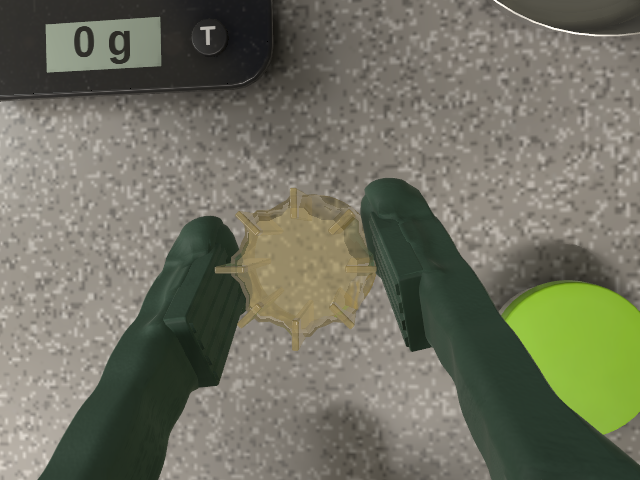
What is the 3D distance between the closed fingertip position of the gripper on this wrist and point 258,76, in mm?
127

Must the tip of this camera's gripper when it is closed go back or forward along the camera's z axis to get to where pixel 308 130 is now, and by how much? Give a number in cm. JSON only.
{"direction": "forward", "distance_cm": 11.0}

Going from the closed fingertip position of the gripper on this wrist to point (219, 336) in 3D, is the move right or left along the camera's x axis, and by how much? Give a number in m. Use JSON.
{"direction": "left", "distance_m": 0.020}

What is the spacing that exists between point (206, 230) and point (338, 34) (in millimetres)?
162

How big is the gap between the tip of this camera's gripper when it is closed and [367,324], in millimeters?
120

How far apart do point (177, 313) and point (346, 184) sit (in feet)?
0.507

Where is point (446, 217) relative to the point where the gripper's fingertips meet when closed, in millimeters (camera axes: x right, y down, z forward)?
(68, -13, 103)

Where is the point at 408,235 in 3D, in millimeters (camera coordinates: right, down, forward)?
(20, -1, 108)

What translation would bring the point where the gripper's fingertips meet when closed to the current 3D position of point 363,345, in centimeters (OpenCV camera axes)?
(2.7, 5.3, 10.9)

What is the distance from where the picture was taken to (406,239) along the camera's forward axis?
0.350 ft

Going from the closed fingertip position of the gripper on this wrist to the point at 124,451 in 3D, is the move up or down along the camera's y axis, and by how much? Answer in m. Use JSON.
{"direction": "down", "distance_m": 0.035}

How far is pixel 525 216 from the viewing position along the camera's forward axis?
0.235 metres

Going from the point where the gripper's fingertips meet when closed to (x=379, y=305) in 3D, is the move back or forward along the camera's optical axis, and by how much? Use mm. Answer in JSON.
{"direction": "forward", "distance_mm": 107}

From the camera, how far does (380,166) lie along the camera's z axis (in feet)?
0.794

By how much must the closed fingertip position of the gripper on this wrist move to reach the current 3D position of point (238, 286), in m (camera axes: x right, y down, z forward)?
(-0.018, 0.011, -0.004)

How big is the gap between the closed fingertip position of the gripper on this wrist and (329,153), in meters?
0.118

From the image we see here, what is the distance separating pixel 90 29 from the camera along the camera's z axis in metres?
0.237

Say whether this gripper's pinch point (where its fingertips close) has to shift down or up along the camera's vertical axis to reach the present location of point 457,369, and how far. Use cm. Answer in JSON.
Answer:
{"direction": "down", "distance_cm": 2.0}

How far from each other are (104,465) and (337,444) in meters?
0.188

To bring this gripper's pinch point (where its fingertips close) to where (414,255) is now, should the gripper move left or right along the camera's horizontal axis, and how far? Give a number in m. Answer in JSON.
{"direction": "right", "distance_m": 0.025}
